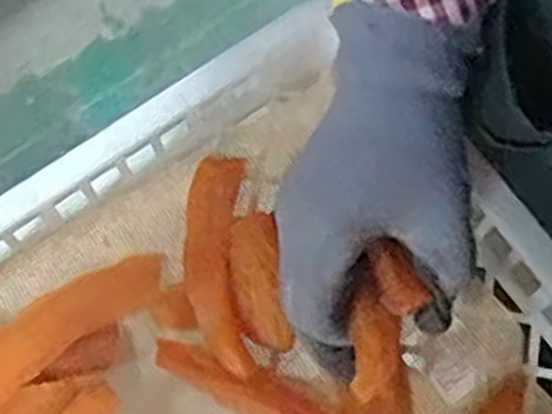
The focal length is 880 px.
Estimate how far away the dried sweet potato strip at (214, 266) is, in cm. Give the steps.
Endpoints: (217, 154), (228, 372)
Physical span ~ 11.2 cm
Span in pixels = sqrt((228 - 217)**2 + (372 - 154)**2) = 218 px
Depth = focal length * physical span / span in pixels = 880 * 11.2 / 218 = 45.2 cm
